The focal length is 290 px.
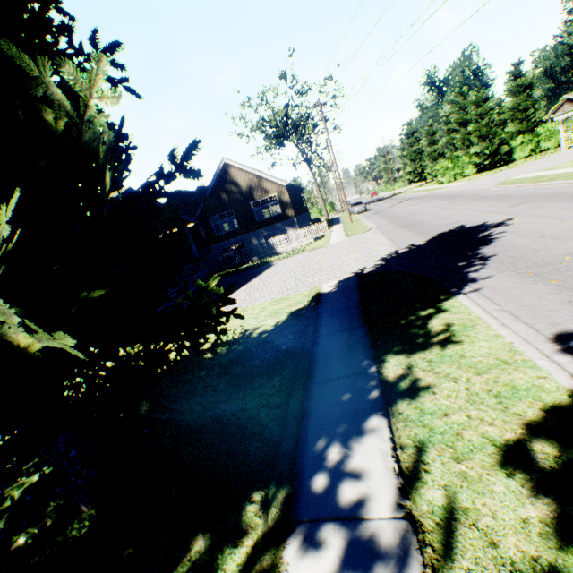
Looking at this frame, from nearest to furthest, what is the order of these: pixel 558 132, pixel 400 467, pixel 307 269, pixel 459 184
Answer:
pixel 400 467, pixel 307 269, pixel 459 184, pixel 558 132

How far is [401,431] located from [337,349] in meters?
2.39

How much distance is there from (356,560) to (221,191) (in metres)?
31.4

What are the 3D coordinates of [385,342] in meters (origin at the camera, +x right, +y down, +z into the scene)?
(1.84, 1.04, 5.32)

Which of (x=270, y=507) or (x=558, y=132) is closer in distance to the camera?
(x=270, y=507)

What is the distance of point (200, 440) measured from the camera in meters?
2.79

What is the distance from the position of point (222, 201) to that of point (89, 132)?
2979 cm

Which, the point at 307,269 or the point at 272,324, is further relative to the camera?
the point at 307,269

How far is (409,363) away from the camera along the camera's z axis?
4488 mm

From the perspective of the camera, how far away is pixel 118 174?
2119 mm

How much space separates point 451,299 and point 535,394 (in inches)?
122

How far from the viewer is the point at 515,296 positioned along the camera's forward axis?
5.59m

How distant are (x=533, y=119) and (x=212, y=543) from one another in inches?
2161

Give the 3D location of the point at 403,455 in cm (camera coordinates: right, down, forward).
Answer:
(124, 180, 305)

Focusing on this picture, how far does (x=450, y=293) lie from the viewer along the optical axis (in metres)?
6.41

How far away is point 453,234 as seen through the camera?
11.8 metres

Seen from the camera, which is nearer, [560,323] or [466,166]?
[560,323]

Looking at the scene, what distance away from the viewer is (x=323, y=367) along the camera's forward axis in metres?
5.21

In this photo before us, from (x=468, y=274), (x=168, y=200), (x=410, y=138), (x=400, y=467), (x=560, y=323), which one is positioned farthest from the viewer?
(x=410, y=138)

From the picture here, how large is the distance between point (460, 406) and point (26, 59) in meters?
5.03

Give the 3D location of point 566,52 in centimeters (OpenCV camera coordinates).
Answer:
(6702, -5608, 6862)

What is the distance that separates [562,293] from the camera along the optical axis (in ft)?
17.0

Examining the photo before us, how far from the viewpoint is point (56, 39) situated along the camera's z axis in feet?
11.5
